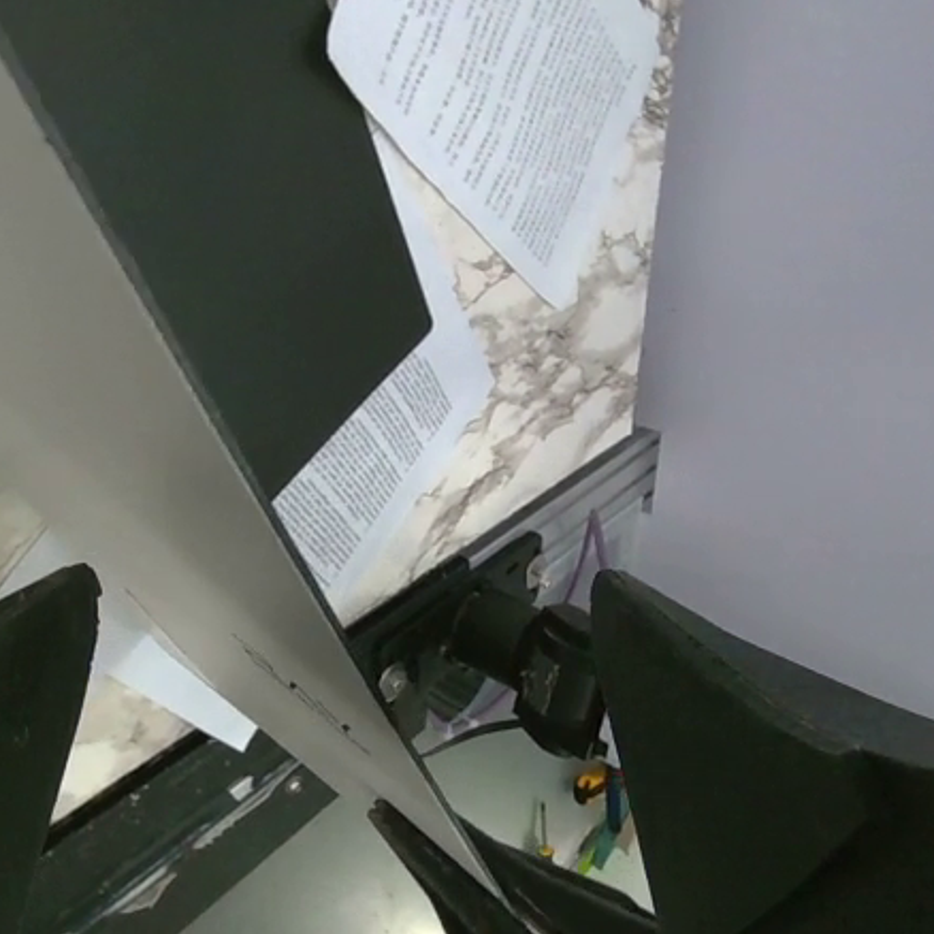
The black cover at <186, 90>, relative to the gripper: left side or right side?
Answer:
Left
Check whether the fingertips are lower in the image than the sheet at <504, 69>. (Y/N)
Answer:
Y
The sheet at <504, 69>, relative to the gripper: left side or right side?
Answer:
Right
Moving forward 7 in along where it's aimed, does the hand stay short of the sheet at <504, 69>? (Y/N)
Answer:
Y
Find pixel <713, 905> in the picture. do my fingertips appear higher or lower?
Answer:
Higher
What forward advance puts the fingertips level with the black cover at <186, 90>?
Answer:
263 mm
